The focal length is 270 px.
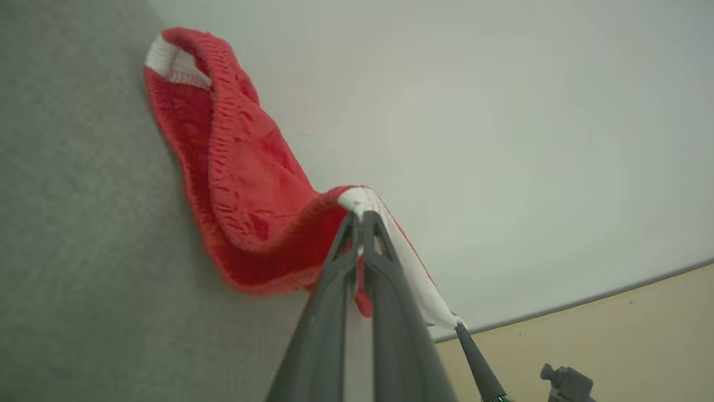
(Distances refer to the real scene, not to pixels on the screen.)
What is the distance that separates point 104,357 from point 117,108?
0.366ft

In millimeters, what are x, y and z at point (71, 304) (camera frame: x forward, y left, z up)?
(81, 92, -29)

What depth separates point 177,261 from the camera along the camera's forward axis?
5.00 inches

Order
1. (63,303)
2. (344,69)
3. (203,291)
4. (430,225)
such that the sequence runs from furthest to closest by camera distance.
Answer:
(430,225), (344,69), (203,291), (63,303)

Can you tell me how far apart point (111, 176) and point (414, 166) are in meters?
0.443

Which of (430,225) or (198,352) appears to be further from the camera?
(430,225)

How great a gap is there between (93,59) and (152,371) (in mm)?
143

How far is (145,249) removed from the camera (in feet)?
0.372

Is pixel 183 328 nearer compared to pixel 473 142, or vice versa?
pixel 183 328

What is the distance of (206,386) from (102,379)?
0.046 meters

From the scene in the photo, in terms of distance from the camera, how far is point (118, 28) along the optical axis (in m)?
0.140

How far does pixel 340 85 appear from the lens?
37.5 cm

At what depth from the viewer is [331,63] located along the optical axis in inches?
13.98

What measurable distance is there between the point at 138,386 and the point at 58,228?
0.201 feet

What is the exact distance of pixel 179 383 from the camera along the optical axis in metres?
0.106

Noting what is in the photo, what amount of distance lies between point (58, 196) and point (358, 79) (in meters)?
0.354

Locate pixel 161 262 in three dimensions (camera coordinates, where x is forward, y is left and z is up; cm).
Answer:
(11.9, 8.9, -2.2)

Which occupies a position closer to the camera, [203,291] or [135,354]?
[135,354]

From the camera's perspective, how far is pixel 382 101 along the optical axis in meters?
0.399

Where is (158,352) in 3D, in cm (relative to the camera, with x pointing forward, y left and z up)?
(10.3, 8.0, -5.5)

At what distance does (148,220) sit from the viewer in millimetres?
120

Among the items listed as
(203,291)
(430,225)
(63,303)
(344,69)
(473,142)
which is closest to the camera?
(63,303)

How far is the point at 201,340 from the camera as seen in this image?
0.408ft
